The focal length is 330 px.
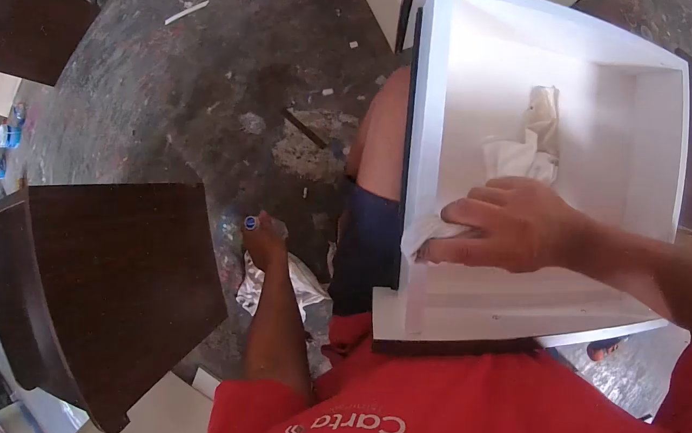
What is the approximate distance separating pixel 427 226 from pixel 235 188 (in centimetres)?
76.7

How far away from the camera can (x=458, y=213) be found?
0.276 m

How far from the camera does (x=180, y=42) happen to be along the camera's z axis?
0.926m

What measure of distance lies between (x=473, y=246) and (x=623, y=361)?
3.971 ft

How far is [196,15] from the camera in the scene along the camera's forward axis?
35.78 inches

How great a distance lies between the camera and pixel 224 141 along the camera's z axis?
93.6cm

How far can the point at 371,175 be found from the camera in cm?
43.5

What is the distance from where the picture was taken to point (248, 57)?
0.894m

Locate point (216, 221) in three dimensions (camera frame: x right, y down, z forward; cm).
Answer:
(-38.8, 1.7, 94.3)

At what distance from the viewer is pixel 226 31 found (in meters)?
0.900

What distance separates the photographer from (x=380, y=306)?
37.2 centimetres

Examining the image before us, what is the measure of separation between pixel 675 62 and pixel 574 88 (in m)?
0.158

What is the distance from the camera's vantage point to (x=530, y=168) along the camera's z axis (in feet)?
1.005

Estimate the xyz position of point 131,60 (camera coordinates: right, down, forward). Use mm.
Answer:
(-842, -550, 957)

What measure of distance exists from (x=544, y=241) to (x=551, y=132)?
0.183 metres

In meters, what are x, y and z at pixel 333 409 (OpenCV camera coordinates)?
(-0.017, 0.158, 0.242)
